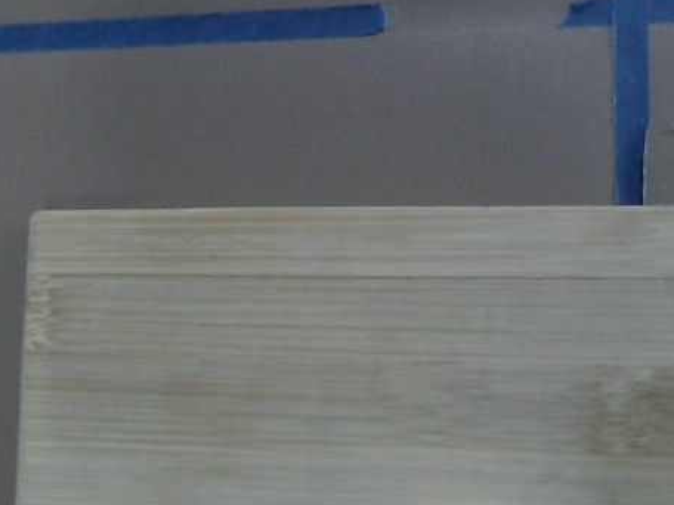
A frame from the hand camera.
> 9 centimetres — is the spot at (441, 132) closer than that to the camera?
no
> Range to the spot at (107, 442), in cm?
roughly 19.5 centimetres
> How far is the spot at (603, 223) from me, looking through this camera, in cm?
roughly 18.3 centimetres
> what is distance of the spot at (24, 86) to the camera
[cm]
roughly 22.3 centimetres
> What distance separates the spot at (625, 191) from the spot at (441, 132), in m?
roughly 0.056 metres
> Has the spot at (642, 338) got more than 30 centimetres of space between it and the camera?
no
